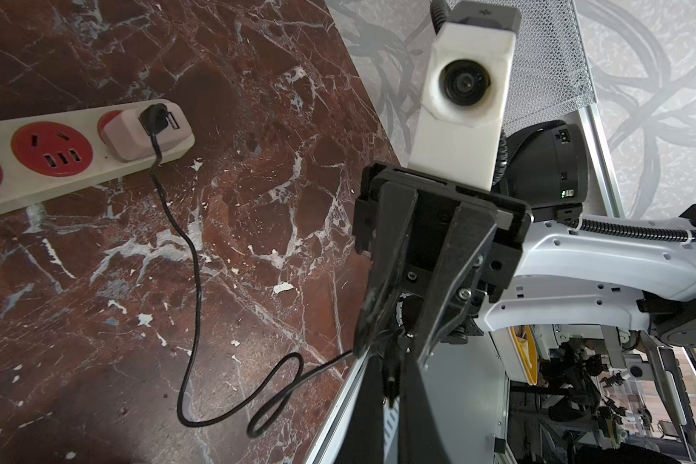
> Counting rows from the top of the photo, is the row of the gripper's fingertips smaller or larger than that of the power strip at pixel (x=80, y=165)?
larger
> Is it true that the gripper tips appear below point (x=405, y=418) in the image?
no
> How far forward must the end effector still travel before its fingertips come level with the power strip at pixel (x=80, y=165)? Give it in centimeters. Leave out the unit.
13.5
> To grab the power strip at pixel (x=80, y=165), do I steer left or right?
left
